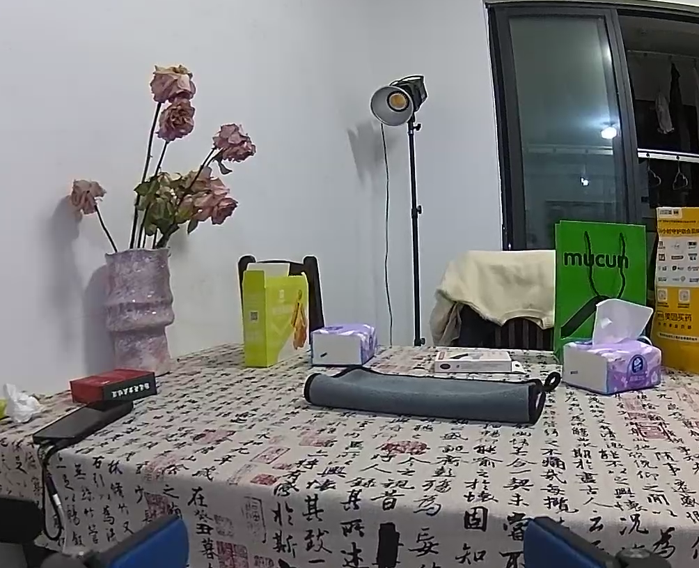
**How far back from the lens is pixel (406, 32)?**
2.4 m

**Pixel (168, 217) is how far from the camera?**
0.9 m

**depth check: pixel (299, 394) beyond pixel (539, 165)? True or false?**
false

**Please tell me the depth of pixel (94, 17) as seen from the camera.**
0.9 m

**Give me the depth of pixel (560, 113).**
2.3 m

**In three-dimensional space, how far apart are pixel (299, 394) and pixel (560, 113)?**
2.2 m

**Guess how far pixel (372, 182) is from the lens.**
2.3 m

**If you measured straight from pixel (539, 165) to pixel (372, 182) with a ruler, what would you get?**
0.8 m

